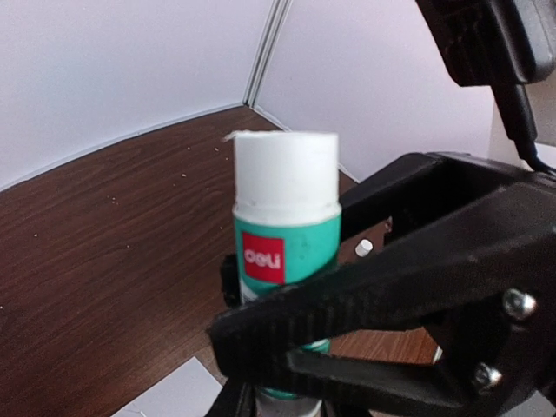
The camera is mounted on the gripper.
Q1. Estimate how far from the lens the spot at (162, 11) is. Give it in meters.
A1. About 0.43 m.

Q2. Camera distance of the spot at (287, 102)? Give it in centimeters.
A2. About 77 cm.

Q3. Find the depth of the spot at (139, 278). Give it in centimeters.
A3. About 35 cm.

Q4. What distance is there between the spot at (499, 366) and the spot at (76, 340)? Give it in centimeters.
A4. About 38 cm.

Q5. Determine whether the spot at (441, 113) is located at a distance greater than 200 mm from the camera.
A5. Yes.

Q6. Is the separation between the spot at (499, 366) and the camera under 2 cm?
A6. No.

